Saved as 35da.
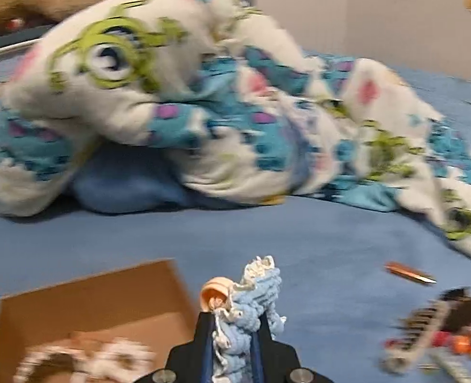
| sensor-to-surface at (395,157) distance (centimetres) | 68.4 |
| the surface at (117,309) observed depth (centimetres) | 28.5 |
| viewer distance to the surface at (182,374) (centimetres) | 7.1 |
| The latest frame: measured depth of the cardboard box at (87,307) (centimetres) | 26.7 |
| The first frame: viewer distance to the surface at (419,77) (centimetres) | 88.0 |
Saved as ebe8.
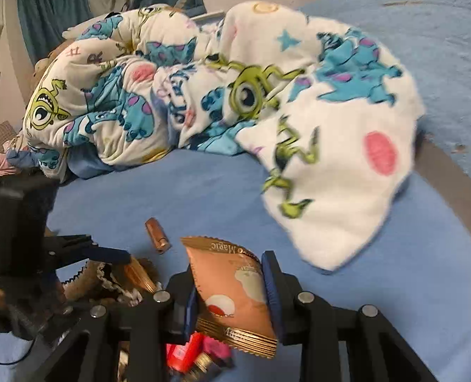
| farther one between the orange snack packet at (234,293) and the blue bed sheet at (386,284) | blue bed sheet |
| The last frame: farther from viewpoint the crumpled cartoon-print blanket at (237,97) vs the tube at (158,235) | crumpled cartoon-print blanket |
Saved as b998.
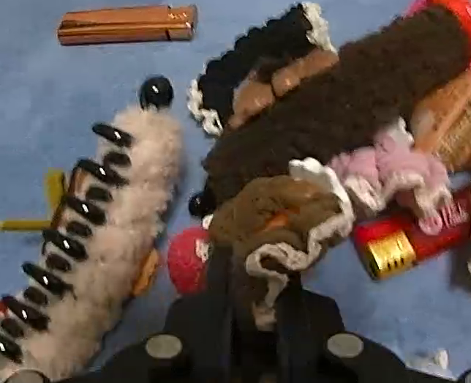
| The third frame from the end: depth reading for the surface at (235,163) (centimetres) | 54.9 |
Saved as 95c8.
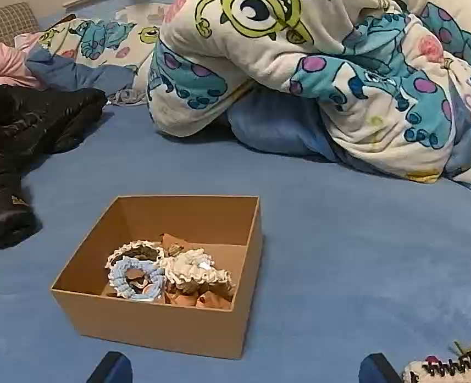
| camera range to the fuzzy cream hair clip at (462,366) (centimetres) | 22.9 |
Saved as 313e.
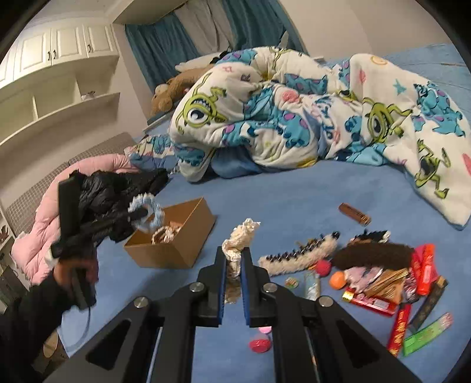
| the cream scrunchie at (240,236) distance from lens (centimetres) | 12.9 |
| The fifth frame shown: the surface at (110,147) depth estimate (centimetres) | 141.5 |
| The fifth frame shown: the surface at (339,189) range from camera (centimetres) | 38.4 |
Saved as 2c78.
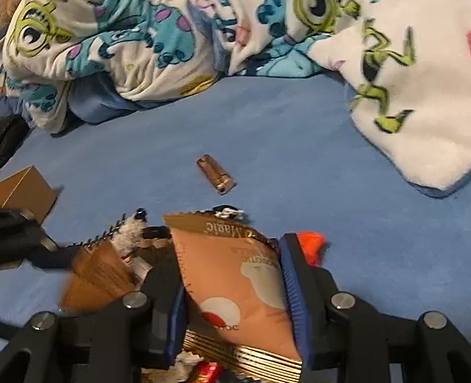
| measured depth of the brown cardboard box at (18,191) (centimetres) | 43.8 |
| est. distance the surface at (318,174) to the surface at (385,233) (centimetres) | 9.8 |
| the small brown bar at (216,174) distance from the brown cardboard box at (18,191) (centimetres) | 35.8 |
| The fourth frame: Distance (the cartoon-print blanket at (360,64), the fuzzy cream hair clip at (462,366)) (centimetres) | 52.8 |
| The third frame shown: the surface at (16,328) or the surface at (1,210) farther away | surface at (1,210) |
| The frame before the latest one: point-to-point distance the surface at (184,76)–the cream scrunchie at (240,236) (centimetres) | 142.7 |
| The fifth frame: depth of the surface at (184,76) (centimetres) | 109.6 |
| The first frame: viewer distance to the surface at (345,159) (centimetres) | 67.8 |
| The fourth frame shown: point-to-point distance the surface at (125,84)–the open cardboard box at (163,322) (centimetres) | 103.5 |
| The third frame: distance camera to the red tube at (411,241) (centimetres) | 14.0 |
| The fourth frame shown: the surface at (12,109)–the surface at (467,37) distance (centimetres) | 122.1 |
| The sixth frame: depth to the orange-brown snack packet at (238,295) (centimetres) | 9.2 |
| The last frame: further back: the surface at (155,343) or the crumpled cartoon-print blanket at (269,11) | crumpled cartoon-print blanket at (269,11) |
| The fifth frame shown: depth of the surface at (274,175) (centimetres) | 61.5 |
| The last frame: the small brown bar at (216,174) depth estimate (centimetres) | 35.4 |
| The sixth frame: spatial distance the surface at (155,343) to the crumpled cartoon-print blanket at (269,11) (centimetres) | 59.1 |
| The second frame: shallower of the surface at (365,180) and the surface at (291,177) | surface at (365,180) |
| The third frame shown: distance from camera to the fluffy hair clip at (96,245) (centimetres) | 13.0 |
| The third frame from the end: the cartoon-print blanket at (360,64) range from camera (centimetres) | 57.4 |
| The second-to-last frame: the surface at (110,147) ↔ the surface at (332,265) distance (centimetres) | 189.4 |
